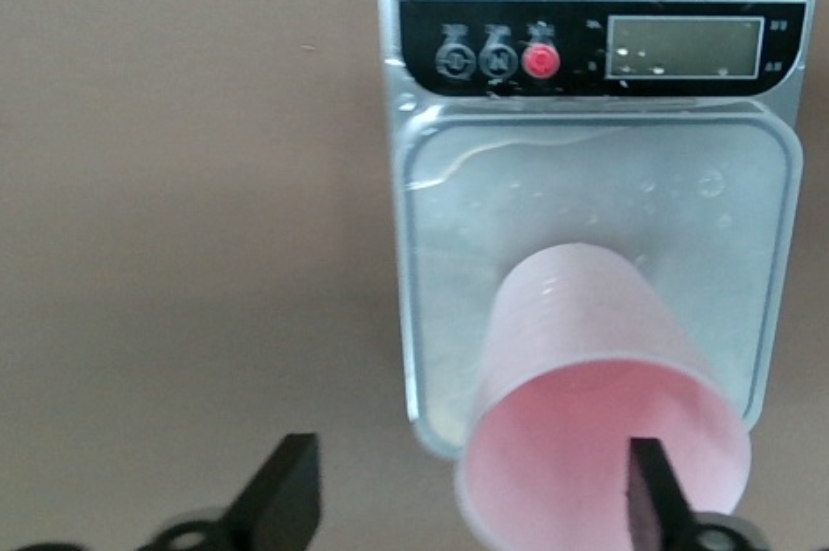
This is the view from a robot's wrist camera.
If I wanted my jaws lined up with the pink cup at <629, 385>, how far would I slide sideways? Reply in plain English. -> Probably 4.8 cm right.
in gripper-cam coordinates, is the scale at <591, 93> an up move or a down move? Reply in plain English. -> It's up.
Is the scale at <591, 93> sitting left or right of the fingertips? Reply in plain English. -> It's right for the scale at <591, 93>.
